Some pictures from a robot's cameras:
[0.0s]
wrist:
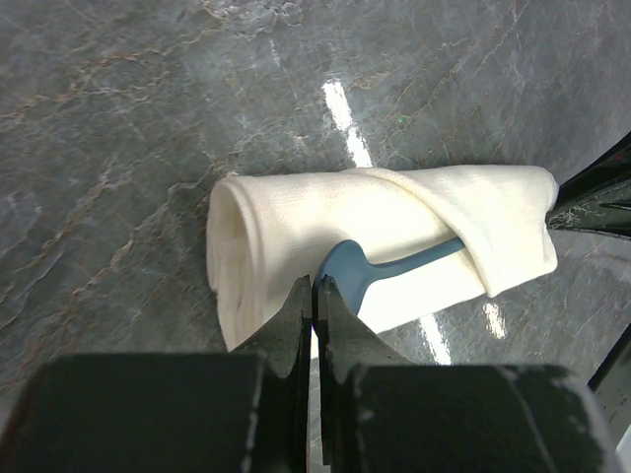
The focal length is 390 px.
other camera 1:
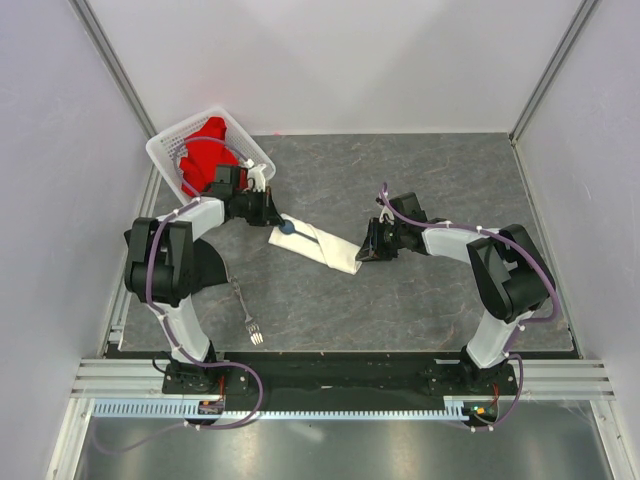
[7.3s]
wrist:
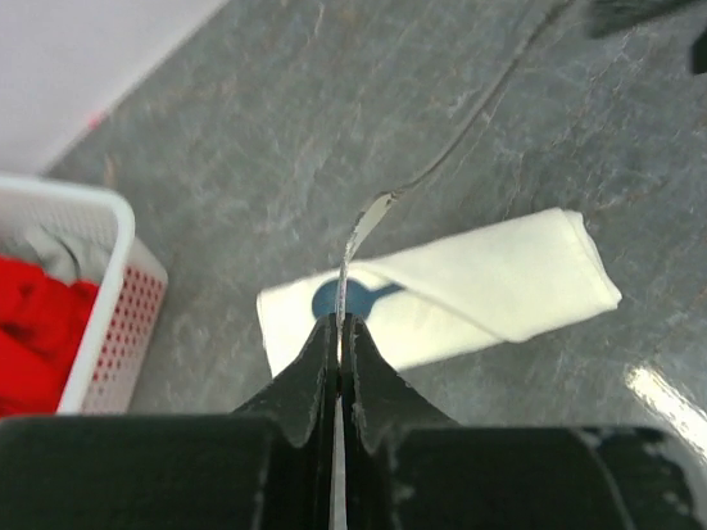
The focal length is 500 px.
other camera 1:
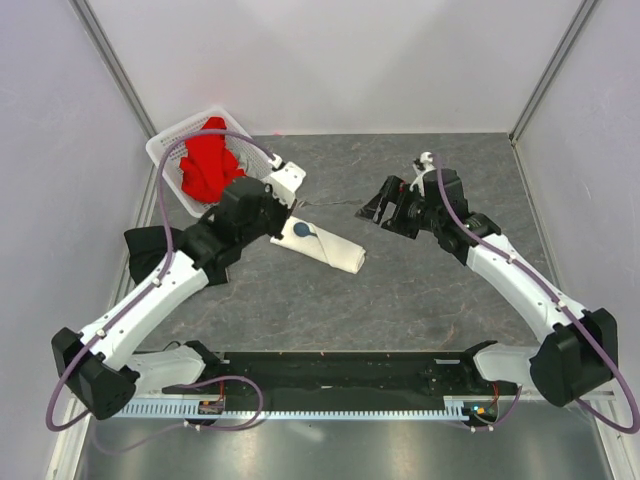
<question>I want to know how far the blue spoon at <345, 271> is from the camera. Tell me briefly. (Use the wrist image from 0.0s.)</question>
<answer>Along the camera's viewing axis, the blue spoon at <345, 271> is 15.9 cm out.</answer>
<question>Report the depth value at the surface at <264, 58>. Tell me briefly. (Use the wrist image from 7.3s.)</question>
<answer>The surface at <264, 58> has a depth from the camera of 51.8 cm.</answer>
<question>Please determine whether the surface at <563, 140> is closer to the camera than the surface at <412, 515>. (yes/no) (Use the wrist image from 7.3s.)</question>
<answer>no</answer>
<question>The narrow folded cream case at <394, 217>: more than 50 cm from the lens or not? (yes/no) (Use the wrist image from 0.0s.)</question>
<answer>no</answer>
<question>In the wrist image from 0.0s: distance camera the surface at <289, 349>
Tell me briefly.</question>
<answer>The distance from the camera to the surface at <289, 349> is 8.2 cm.</answer>
